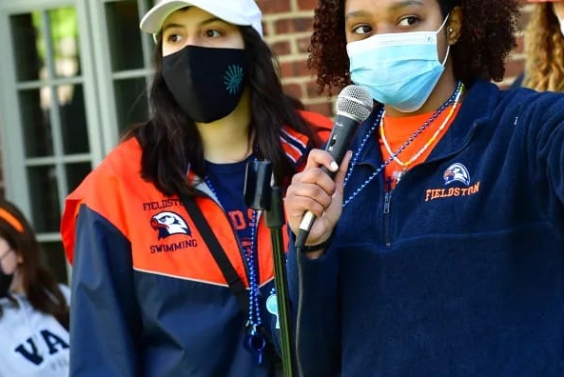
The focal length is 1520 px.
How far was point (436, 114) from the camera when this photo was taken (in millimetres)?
2565

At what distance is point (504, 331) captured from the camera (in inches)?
93.5

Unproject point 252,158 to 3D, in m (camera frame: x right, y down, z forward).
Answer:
(-0.06, -0.06, 3.27)

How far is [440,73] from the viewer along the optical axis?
2535mm

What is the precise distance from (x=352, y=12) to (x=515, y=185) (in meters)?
0.43

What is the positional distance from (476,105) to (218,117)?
84 cm

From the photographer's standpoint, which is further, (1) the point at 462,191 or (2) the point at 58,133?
(2) the point at 58,133

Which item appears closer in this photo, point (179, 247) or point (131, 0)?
point (179, 247)

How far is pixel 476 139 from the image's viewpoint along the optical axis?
247 cm

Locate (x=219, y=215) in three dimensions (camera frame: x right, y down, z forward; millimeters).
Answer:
(-131, 57, 3167)

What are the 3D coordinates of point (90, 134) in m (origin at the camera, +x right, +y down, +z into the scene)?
(-0.88, -0.25, 7.04)

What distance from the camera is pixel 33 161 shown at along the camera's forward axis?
7.20 meters

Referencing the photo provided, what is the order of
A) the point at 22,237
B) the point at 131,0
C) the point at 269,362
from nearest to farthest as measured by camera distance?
the point at 269,362
the point at 22,237
the point at 131,0

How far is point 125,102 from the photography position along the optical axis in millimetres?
6972

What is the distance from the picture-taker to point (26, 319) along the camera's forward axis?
5.11m

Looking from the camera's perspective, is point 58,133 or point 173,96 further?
point 58,133

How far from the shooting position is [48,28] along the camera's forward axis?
23.2 ft

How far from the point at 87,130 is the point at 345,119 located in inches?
186

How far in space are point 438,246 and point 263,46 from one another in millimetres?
1059

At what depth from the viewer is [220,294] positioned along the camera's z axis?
3.09 m

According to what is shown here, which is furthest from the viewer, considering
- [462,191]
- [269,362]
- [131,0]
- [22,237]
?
[131,0]

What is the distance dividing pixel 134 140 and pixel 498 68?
3.17 ft

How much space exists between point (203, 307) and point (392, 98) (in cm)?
77
